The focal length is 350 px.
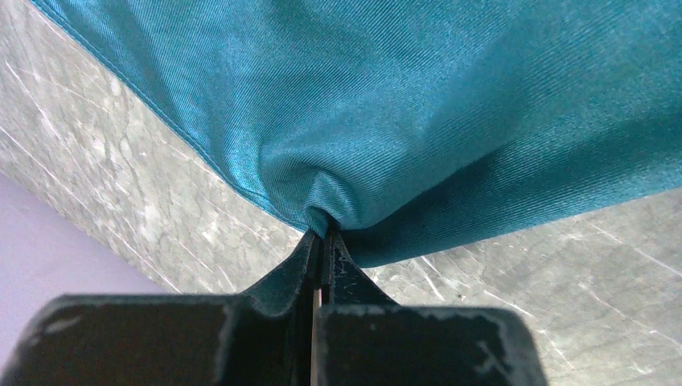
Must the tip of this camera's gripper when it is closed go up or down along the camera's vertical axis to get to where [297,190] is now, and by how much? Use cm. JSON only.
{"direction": "up", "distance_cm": 1.9}

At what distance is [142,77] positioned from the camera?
131 millimetres

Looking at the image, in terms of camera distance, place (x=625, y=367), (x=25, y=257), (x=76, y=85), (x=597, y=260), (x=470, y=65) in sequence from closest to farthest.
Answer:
(x=470, y=65) < (x=597, y=260) < (x=625, y=367) < (x=76, y=85) < (x=25, y=257)

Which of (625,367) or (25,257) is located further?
(25,257)

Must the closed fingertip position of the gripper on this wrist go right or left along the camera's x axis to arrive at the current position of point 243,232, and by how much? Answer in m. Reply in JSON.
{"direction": "left", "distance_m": 0.045}

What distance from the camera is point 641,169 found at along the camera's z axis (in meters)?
0.08

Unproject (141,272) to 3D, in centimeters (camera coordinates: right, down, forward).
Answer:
(-17.0, 6.6, 29.5)

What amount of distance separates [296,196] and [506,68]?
79 millimetres

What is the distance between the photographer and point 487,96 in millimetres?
83

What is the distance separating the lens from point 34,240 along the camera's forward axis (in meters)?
0.30

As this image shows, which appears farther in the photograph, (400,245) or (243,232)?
(243,232)

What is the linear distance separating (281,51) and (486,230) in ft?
0.27

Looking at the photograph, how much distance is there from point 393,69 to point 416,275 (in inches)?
3.42

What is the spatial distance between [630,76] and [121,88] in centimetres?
17.7

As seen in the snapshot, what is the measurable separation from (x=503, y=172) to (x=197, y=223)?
0.16 meters

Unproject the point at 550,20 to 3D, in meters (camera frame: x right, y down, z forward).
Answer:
(0.043, -0.036, 0.071)

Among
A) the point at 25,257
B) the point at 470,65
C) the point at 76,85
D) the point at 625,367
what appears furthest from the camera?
the point at 25,257

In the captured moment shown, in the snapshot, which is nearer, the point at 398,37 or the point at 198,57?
the point at 398,37

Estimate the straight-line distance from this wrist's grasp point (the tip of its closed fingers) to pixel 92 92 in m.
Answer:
0.13

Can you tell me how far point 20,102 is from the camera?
0.20 metres

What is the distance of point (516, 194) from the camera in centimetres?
9.7

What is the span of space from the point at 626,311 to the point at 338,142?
0.11 meters

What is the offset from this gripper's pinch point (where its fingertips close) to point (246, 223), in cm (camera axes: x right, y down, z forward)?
(-4.1, -0.3, 2.6)

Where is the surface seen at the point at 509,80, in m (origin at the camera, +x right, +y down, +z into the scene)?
(0.039, -0.026, 0.079)

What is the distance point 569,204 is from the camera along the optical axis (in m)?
0.09

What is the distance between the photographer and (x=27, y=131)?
0.22m

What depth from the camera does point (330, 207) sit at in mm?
119
